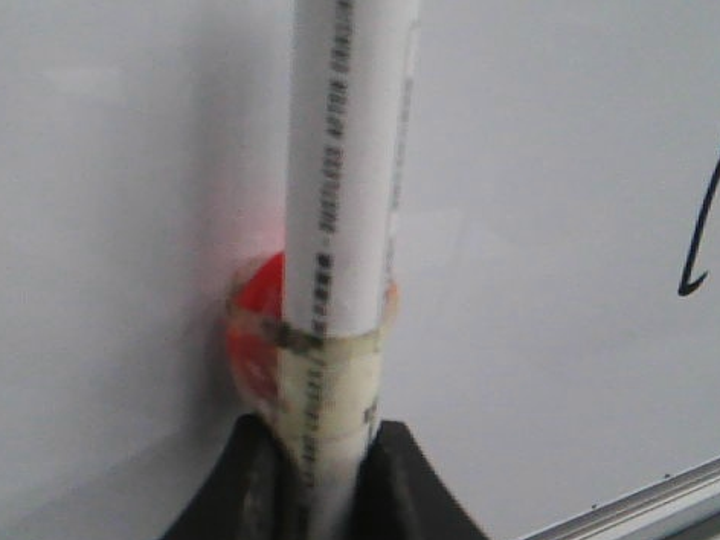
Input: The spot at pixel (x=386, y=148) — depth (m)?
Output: 0.091
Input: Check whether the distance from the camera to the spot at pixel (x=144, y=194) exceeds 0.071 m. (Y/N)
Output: Y
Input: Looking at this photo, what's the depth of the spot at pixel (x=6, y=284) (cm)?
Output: 10.6
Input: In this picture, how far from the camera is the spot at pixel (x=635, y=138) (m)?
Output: 0.162
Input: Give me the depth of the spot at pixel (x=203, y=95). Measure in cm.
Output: 11.0
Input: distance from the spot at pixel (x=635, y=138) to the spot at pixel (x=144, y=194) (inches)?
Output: 4.1
